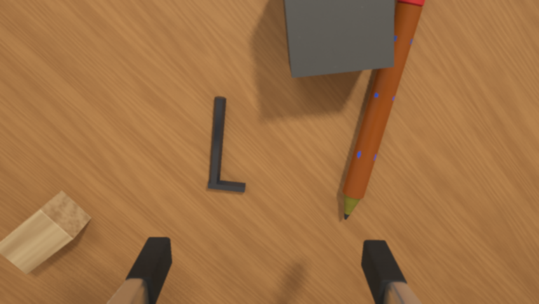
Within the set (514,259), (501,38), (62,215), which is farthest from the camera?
(514,259)

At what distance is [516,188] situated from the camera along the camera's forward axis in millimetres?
241

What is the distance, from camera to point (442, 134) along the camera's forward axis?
22.9 cm

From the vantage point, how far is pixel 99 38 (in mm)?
211

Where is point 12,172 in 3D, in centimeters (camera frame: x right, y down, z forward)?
(-16.2, 1.3, 24.2)

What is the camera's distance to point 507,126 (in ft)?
0.742

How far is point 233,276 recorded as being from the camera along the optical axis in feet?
0.882

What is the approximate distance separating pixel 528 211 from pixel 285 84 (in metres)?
0.177

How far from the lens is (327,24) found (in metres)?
0.164

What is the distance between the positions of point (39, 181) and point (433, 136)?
0.245 meters

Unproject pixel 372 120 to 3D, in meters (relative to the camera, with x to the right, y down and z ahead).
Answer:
(0.057, -0.018, 0.213)

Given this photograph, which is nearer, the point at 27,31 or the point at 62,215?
the point at 27,31

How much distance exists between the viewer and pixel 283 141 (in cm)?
23.2

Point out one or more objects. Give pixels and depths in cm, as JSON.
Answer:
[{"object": "hex key", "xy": [218, 151], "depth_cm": 22.8}, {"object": "block", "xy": [44, 233], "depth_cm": 22.8}, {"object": "marker", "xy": [380, 105], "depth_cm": 20.9}, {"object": "cube", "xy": [339, 35], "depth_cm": 16.6}]

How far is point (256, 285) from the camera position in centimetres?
27.1

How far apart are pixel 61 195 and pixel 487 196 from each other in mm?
269

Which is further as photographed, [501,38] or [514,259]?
[514,259]

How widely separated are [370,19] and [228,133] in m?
0.105
